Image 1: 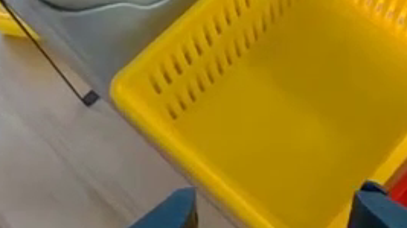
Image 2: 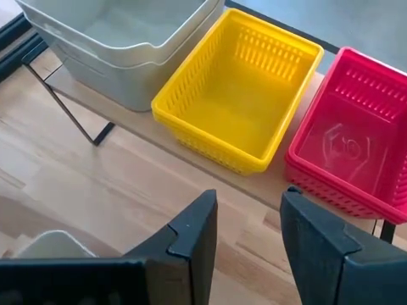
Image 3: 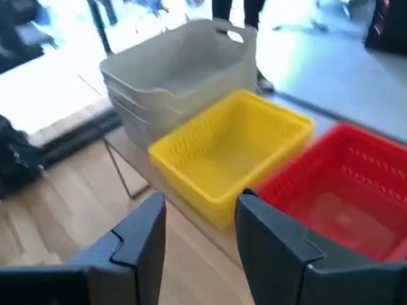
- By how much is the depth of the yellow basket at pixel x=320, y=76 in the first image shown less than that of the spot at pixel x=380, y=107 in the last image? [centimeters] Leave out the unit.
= 164.2
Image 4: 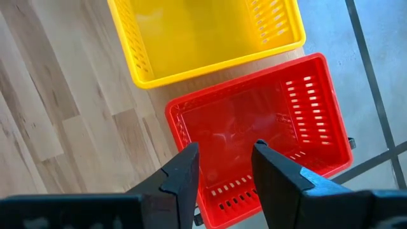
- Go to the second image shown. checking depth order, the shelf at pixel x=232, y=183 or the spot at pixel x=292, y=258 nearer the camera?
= spot at pixel x=292, y=258
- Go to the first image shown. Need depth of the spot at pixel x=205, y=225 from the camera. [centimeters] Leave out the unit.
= 40.4
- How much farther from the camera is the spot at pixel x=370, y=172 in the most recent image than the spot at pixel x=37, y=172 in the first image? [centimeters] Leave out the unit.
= 87.7
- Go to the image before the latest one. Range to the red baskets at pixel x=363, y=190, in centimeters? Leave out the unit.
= 33.6
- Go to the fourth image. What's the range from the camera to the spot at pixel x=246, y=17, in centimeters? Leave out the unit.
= 24.1
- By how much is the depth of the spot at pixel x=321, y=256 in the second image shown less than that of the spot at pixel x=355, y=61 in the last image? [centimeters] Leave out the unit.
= 122.1
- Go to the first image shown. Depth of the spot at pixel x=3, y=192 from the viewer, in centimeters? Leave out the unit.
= 44.3
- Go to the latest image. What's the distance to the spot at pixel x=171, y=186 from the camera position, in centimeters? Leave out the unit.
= 6.1
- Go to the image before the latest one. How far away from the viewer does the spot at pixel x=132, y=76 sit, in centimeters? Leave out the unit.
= 47.8
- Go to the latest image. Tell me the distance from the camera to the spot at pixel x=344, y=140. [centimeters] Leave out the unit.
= 19.6
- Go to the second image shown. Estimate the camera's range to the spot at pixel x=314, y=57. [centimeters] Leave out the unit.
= 28.2
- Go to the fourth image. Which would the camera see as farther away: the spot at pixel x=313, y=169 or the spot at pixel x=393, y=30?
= spot at pixel x=393, y=30
